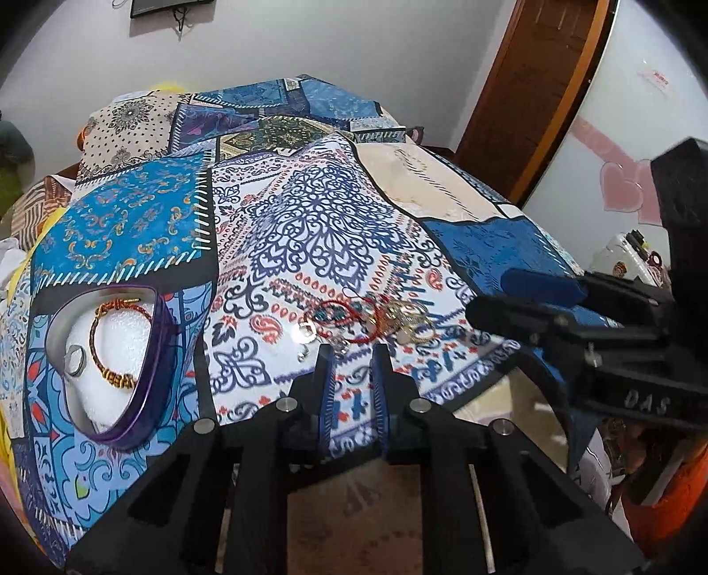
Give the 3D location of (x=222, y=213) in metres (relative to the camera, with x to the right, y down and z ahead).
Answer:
(-0.124, -0.067, 0.228)

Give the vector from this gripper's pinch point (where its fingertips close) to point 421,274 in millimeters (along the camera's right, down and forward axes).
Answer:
(43, -42, 43)

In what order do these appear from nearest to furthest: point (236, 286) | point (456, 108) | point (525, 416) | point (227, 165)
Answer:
point (525, 416) → point (236, 286) → point (227, 165) → point (456, 108)

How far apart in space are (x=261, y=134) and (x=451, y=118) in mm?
1980

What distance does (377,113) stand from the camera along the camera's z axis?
624mm

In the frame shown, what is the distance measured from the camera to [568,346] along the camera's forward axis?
74 mm

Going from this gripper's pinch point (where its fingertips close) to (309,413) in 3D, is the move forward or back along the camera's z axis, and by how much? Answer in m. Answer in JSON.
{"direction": "back", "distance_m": 0.052}

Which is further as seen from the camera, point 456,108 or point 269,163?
point 456,108

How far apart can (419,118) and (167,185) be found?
1931 mm

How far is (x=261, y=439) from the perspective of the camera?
6.3cm

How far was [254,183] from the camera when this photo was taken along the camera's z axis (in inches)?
9.88

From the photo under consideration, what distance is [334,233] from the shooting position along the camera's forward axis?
0.171m

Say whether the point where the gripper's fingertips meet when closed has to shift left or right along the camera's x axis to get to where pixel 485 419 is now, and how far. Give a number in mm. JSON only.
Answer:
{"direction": "right", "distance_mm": 56}

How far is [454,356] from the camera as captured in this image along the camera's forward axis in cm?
12.7

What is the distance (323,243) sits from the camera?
0.166m

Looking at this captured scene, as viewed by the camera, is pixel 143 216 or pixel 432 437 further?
pixel 143 216

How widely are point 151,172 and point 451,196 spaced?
39.0 centimetres

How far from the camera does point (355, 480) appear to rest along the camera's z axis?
0.265ft

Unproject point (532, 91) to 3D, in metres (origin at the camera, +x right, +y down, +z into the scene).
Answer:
(1.156, -1.264, 1.139)

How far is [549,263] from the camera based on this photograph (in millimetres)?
244

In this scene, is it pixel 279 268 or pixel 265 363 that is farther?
pixel 279 268

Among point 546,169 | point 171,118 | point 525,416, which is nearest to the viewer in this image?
point 525,416

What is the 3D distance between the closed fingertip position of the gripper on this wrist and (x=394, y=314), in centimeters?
3.5

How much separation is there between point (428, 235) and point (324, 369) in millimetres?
138

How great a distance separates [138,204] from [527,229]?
0.435 m

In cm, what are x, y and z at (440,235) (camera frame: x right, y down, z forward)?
(6.6, -3.8, 20.2)

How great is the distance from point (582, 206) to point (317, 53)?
1451 millimetres
